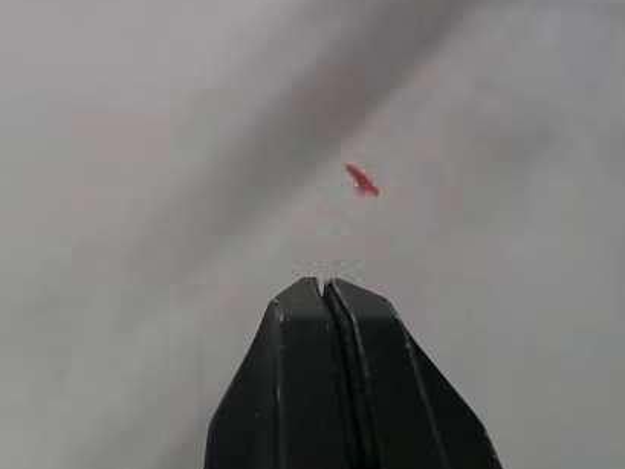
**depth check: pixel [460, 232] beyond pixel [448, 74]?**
no

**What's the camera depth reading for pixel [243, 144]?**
Close to 227 millimetres.

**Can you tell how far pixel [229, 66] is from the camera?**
It's about 249 millimetres away.

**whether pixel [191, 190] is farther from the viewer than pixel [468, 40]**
no

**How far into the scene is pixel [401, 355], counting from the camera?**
Estimated at 72 millimetres.

